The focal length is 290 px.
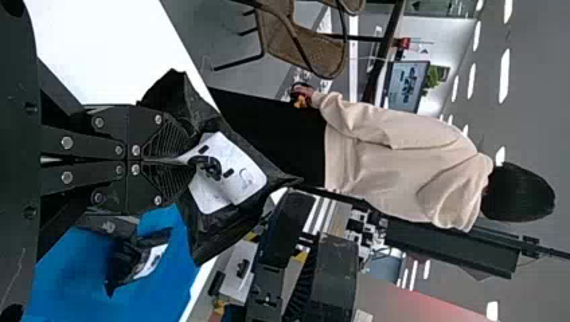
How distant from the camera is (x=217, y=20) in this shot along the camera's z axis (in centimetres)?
171.0

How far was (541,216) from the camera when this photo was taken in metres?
0.966

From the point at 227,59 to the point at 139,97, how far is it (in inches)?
61.07

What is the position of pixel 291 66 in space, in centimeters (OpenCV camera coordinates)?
(5.6, -92.1, 285.2)

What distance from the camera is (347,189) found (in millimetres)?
1194

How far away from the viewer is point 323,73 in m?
1.503

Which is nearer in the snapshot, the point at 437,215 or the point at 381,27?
the point at 437,215

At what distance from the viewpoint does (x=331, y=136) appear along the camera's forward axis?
111.1 centimetres

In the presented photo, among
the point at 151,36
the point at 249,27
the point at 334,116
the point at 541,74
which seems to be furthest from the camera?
the point at 541,74

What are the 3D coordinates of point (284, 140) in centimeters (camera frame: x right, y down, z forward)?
(-0.4, -8.1, 119.1)

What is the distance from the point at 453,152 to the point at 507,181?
23.9 cm

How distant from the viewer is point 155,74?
0.452 metres

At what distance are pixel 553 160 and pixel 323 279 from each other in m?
4.182

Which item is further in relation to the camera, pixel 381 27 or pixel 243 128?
pixel 381 27

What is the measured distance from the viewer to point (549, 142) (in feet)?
10.863

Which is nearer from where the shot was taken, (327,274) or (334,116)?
(327,274)

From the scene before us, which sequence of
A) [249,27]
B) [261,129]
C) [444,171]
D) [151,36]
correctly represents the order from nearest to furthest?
[151,36] < [444,171] < [261,129] < [249,27]

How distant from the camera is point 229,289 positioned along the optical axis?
7.983 ft

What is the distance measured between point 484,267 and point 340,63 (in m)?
1.487

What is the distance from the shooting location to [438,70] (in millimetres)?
8746

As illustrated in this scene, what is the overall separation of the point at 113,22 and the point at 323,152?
0.863 m

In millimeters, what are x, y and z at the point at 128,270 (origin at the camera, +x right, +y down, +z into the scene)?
(-239, 169, 440)

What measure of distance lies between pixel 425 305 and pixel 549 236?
168.2cm
